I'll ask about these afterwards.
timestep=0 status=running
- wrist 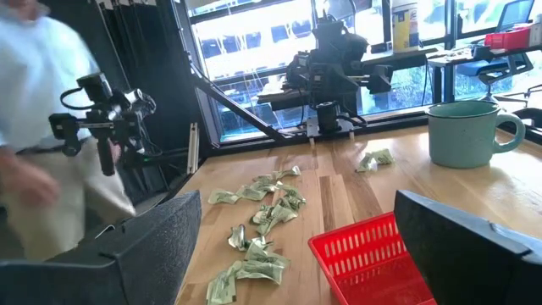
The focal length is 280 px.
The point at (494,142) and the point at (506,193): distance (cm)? Approximately 11.8 cm
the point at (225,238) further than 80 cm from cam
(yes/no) No
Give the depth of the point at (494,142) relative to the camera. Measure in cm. Approximately 47.3 cm
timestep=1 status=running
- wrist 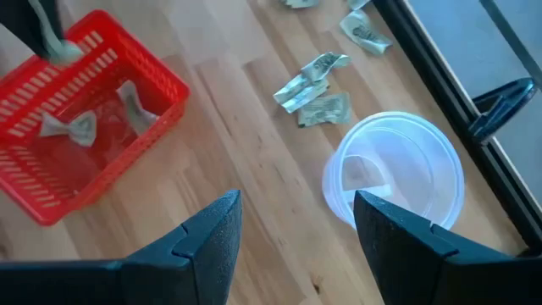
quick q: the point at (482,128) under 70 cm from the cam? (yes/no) Yes
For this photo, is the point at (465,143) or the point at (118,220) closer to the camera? The point at (118,220)
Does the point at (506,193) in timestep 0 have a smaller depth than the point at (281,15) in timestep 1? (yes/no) No
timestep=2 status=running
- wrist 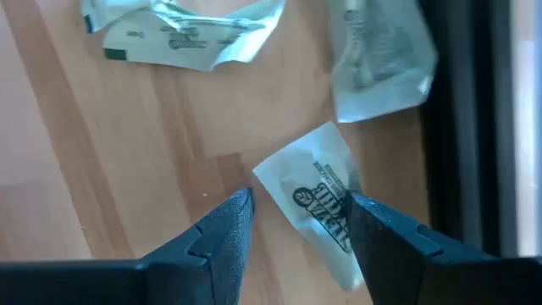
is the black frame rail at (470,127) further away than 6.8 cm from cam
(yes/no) Yes
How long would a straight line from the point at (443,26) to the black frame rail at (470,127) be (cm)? Approximately 3.4 cm
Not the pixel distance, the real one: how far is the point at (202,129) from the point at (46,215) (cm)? Approximately 7.2 cm
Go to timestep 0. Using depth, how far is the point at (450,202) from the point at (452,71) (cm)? Approximately 306.3 cm
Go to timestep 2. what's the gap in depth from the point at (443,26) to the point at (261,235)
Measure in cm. Approximately 2.4 cm
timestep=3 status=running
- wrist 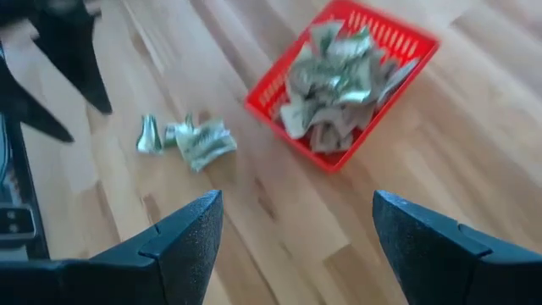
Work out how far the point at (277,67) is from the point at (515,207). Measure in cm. Approximately 25.0 cm
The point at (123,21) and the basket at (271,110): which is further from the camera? The point at (123,21)
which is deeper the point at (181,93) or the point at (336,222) The point at (181,93)
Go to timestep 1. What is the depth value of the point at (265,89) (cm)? Approximately 30.5 cm
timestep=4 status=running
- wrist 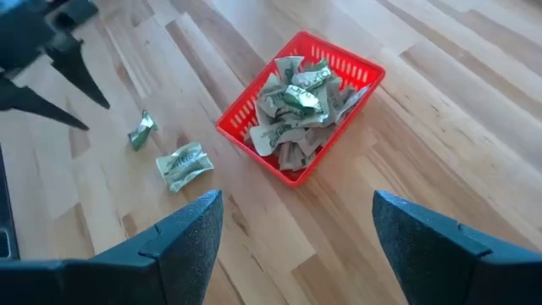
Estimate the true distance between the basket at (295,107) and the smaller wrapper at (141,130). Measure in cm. Approximately 22.3 cm
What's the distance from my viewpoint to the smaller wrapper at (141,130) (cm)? Approximately 37.3 cm
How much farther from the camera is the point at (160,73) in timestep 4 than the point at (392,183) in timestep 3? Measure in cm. 14.9 cm
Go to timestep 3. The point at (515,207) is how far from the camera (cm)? Approximately 24.0 cm
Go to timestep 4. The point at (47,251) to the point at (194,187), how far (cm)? Approximately 20.8 cm
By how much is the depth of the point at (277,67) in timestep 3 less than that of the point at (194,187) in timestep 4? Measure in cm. 6.4 cm
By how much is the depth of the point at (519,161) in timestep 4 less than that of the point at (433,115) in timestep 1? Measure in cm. 4.8 cm
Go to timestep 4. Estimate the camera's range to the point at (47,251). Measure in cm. Approximately 34.6 cm
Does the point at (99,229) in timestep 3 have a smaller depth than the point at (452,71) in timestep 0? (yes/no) Yes
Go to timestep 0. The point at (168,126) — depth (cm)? Approximately 92.7 cm
